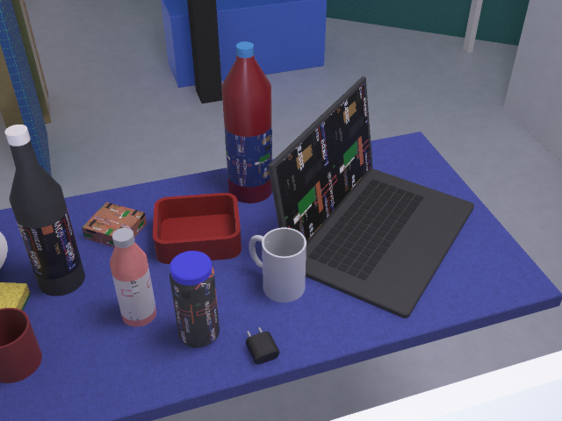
- Tell me how far it is between the bottle seen at <248, 127> and the jar seen at <194, 298>. Use centimeters. Round it. Just the number.
= 37
- Tell me how far it is between the mug seen at <282, 270> and pixel <463, 310>. Use centimeters. Round it. Just the number.
= 31
- Tell me how far it is between pixel <254, 335> and pixel <319, 204>. Use centimeters. Round it. Just the number.
= 29
- Tell me how far it is between pixel <475, 184> and pixel <466, 328>. Use centimeters. Round it. Just the number.
= 185
- Tell me how far it is between pixel <353, 338> and pixel <493, 201>. Use centimeters. Round it. Just the number.
= 188
